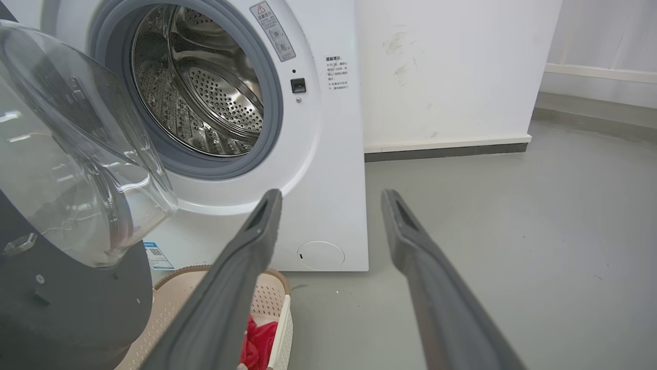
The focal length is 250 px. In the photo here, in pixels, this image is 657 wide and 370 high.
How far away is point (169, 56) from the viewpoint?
0.76 m

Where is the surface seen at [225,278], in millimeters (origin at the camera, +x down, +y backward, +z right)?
(27, -71, -28)

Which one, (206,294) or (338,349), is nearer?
(206,294)

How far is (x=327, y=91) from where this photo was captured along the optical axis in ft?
1.27

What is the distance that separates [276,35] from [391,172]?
0.77 meters

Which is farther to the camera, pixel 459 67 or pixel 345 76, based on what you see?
pixel 459 67

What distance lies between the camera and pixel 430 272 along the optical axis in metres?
0.07

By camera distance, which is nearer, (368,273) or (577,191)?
(368,273)

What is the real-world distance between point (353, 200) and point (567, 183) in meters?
0.85

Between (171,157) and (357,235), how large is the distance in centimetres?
42.5

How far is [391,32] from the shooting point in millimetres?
846

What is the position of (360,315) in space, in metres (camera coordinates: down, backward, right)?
(0.305, -0.573, 0.078)

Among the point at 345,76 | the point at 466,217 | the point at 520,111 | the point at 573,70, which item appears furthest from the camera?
the point at 573,70

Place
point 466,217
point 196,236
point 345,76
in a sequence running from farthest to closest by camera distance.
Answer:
point 466,217 → point 196,236 → point 345,76

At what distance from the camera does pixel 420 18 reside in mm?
819

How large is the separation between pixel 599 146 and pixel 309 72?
4.316 ft

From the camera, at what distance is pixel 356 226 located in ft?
1.78

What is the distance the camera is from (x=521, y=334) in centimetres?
49.3

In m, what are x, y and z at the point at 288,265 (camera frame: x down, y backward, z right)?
(0.213, -0.641, -0.094)

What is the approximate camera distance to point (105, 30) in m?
0.39

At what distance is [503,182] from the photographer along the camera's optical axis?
891 mm

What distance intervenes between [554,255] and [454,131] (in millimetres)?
550

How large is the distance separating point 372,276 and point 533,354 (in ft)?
1.14
